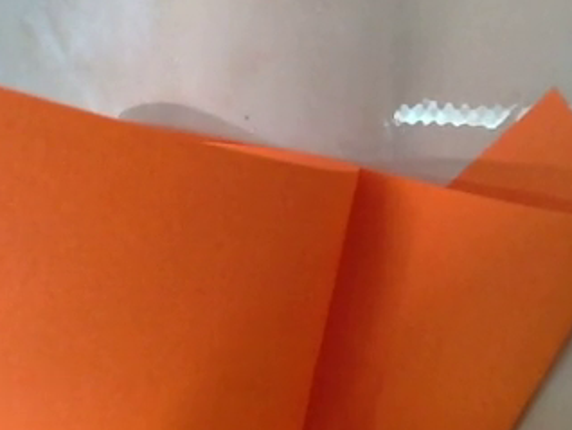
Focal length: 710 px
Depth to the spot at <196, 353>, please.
The camera is 77 mm from the spot at <196, 353>.

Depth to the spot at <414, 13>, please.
The camera is 71 mm from the spot at <414, 13>.

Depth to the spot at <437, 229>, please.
The camera is 70 mm from the spot at <437, 229>.

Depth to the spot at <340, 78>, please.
The camera is 79 mm from the spot at <340, 78>.

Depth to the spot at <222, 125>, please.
The camera is 94 mm from the spot at <222, 125>.

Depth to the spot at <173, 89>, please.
The camera is 100 mm from the spot at <173, 89>.

